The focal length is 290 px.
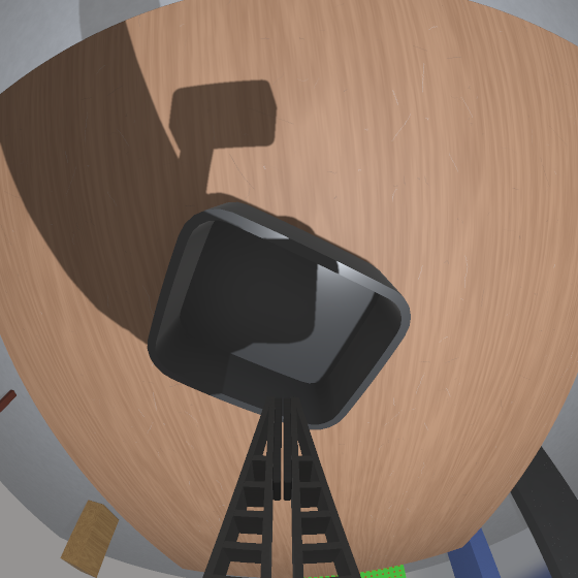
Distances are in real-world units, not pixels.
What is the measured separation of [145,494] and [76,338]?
25.4cm

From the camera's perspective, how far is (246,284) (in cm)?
18.8

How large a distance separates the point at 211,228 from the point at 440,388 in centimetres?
22.3

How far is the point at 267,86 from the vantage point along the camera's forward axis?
14.7 cm

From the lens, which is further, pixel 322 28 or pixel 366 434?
pixel 366 434

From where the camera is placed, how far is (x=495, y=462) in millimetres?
276

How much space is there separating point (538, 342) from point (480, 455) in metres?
0.16

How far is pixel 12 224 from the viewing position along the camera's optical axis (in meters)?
0.17

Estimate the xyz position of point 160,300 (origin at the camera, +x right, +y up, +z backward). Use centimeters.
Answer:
(-6.8, -0.6, -14.5)

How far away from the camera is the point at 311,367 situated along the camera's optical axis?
0.21 m

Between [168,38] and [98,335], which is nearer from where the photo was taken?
[168,38]

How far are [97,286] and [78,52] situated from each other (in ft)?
0.61

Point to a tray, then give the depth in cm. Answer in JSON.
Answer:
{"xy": [273, 316], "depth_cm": 19.6}

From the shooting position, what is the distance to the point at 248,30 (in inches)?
5.20

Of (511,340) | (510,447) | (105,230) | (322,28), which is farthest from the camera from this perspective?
(510,447)

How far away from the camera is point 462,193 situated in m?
0.17

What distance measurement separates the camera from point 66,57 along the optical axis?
128mm

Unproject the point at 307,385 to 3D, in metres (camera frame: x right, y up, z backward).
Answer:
(0.013, -0.072, -0.212)
